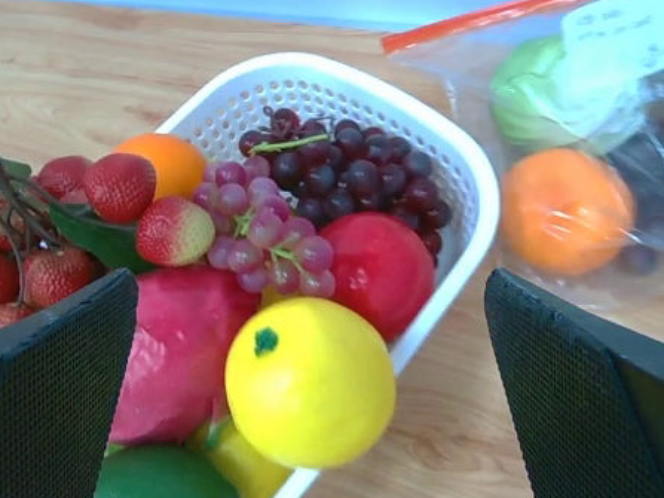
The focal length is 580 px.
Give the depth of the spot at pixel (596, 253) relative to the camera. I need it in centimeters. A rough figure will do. 35cm
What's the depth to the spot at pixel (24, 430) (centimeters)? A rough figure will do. 9cm
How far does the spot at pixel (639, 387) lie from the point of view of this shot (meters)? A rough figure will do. 0.08m
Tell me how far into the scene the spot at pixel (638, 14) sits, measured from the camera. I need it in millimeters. 338mm
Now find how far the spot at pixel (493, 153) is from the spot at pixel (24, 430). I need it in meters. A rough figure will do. 0.36m
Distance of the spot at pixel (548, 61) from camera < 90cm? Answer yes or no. yes
